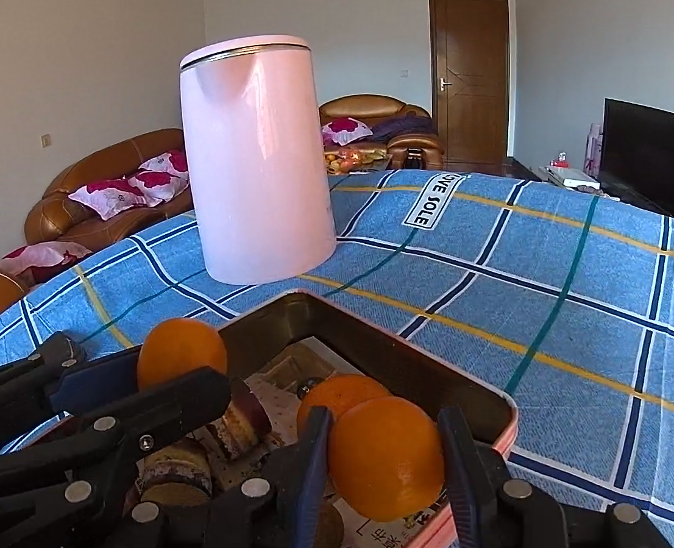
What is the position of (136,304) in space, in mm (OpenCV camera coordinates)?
(-195, 24, 324)

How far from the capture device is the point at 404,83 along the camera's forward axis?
373.7 cm

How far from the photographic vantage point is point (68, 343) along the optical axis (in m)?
0.27

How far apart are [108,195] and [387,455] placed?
2.36 m

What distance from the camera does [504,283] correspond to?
0.932ft

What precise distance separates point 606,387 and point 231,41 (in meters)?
0.36

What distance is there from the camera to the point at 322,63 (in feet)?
12.24

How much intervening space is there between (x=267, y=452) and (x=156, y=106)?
3953mm

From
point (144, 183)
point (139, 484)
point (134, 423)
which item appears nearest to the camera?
point (134, 423)

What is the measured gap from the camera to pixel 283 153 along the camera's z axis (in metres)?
0.30

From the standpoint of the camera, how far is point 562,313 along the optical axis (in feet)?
0.79

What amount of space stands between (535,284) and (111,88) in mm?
3598

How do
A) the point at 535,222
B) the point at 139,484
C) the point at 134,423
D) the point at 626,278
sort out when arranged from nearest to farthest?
1. the point at 134,423
2. the point at 139,484
3. the point at 626,278
4. the point at 535,222

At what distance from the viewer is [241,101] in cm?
26.8

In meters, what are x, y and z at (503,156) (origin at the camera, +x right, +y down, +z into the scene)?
(1.922, -1.450, 4.008)

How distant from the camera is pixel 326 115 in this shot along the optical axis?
3571 mm

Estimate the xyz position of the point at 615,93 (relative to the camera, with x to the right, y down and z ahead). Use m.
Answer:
(1.590, -1.162, 1.590)

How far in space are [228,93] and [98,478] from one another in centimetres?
27.4

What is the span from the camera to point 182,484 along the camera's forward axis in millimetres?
126

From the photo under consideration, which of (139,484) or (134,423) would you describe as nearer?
(134,423)

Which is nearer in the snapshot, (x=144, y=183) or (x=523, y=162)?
(x=144, y=183)

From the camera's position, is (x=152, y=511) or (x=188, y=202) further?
(x=188, y=202)

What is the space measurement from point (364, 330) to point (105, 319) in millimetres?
266
